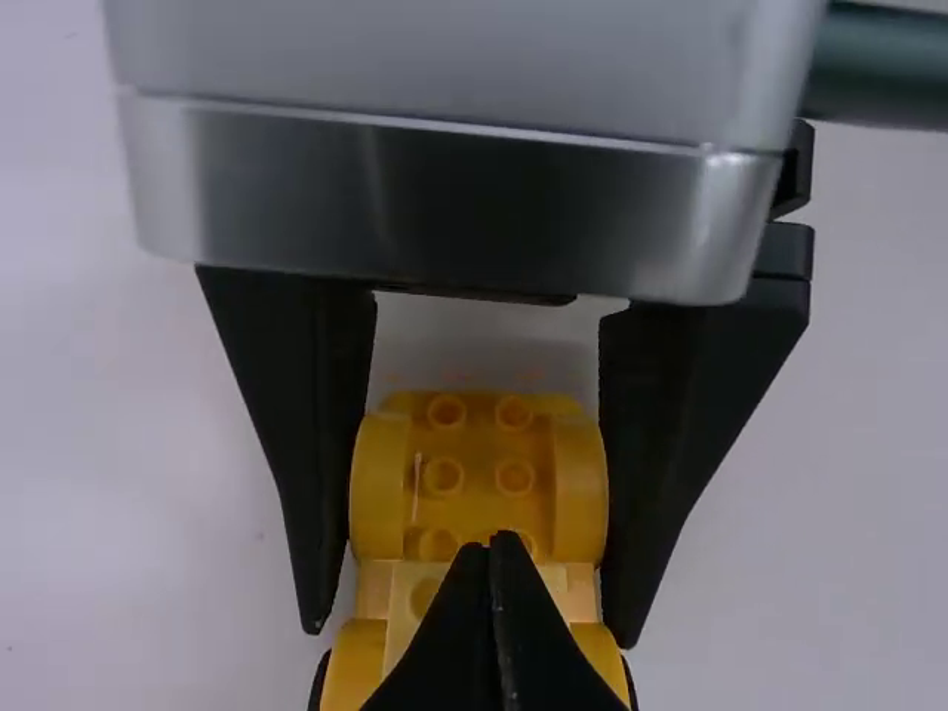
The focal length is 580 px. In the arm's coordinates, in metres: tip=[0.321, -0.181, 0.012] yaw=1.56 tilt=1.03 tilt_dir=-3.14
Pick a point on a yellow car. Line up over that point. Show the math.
Yellow car: at (476, 476)
Where the gripper would land: (494, 621)
Gap right in the image ≈ -0.003 m
Gap up in the image ≈ 0.024 m
Image right, in the arm's axes = (cos(yaw), sin(yaw)) = (cos(1.56), sin(1.56)) = (0.011, 1.000)
Image up, in the arm's axes = (-sin(yaw), cos(yaw)) = (-1.000, 0.011)
Move = gap right × image right + gap up × image up = -0.003 × (0.011, 1.000) + 0.024 × (-1.000, 0.011) = (-0.024, -0.003) m
Target = tip + move = (0.321, -0.181) + (-0.024, -0.003) = (0.297, -0.184) m
Distance to move = √((-0.024)² + (-0.003)²) = 0.024 m
Lined up before the move (within 0.02 m)? 0.024 ≥ 0.02, so no
